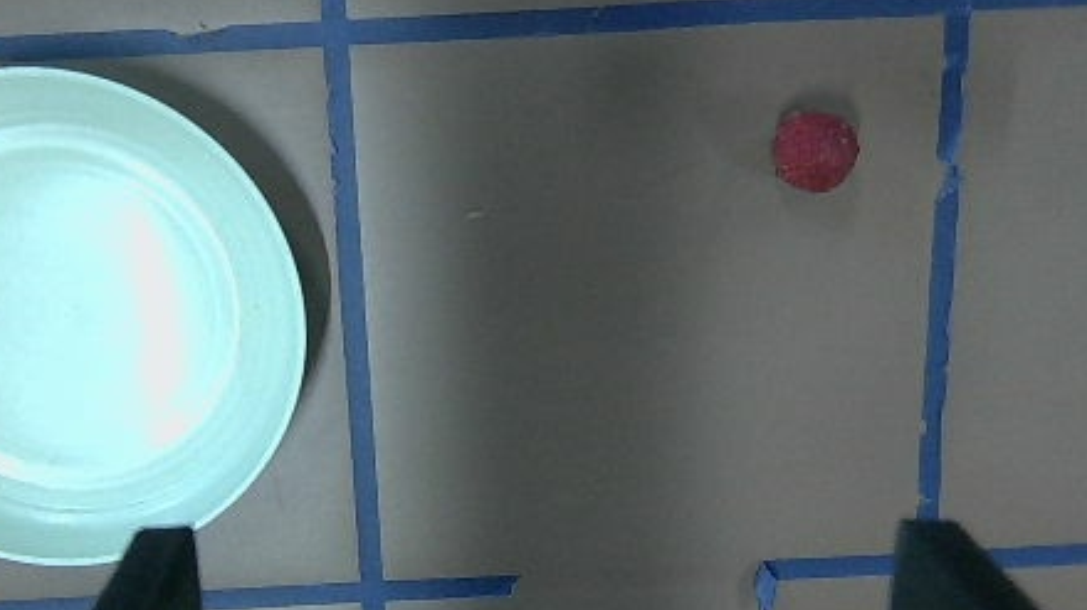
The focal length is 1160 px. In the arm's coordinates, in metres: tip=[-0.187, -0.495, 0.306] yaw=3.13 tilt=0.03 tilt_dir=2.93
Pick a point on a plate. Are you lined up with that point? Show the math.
Plate: pixel (48, 292)
Spot straight below the gripper: (481, 210)
Error right in the picture: about -0.174 m
Error up in the picture: about -0.029 m
Picture right, in the arm's axes = (cos(yaw), sin(yaw)) = (cos(3.13), sin(3.13)) = (-1.000, 0.012)
Picture up, in the arm's axes = (-sin(yaw), cos(yaw)) = (-0.012, -1.000)
Move = error right * picture right + error up * picture up = -0.174 * (-1.000, 0.012) + (-0.029) * (-0.012, -1.000) = (0.174, 0.027) m
New position = tip + move = (-0.187, -0.495) + (0.174, 0.027) = (-0.013, -0.468) m
Length of the move = sqrt(0.174^2 + 0.027^2) = 0.176 m
Lined up (within 0.02 m)? 0.176 >= 0.02, so no
